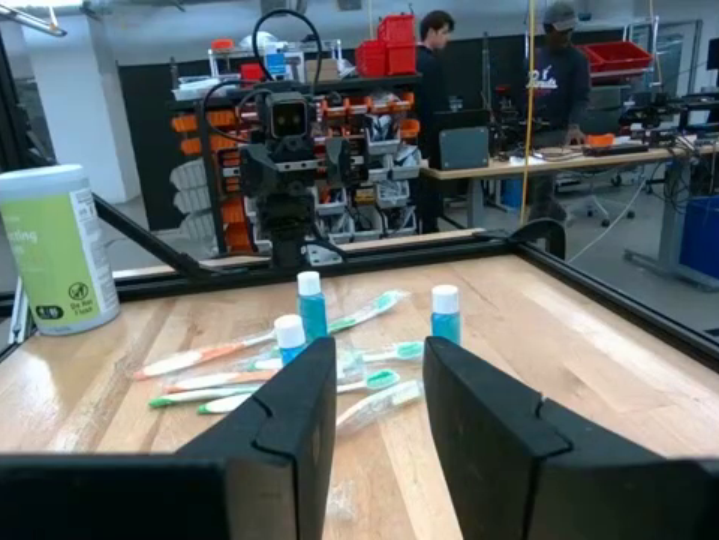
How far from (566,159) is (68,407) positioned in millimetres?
2346

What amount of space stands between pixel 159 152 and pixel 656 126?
11.553 ft

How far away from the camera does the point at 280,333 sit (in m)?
0.382

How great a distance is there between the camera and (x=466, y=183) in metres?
2.538

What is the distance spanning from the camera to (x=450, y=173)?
7.358 ft

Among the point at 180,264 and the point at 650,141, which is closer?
the point at 180,264

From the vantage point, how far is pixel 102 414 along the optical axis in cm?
43.0

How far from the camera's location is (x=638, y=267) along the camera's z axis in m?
2.952

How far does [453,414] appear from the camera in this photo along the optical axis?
85mm

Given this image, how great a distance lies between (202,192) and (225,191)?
14.8 centimetres

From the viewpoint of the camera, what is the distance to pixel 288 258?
0.750 metres

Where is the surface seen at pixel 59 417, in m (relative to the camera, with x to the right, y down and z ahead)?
(-0.279, 0.137, 0.429)

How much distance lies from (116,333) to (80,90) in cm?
545.9

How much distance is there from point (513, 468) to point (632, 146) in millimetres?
2845

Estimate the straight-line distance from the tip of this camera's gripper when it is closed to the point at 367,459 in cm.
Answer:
27.3

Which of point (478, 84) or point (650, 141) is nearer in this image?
point (650, 141)

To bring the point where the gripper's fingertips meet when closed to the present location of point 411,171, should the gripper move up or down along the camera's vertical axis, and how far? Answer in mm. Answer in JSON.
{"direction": "up", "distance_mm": 469}

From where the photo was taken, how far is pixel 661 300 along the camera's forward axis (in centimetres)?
251.6

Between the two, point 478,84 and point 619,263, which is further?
point 478,84

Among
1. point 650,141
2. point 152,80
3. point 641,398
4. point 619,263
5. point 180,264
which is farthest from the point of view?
point 152,80

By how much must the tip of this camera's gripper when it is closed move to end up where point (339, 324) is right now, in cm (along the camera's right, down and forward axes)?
(-2.9, 4.6, 46.5)

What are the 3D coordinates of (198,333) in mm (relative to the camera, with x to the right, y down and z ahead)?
(-199, 78, 584)

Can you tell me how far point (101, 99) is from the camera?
4.995m

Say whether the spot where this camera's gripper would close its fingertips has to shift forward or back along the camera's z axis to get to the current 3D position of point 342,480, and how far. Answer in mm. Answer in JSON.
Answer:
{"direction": "forward", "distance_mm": 225}

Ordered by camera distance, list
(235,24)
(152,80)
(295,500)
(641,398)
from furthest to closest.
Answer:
(235,24) > (152,80) > (641,398) > (295,500)

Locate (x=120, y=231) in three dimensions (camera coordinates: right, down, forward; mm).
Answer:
(-347, -55, 680)
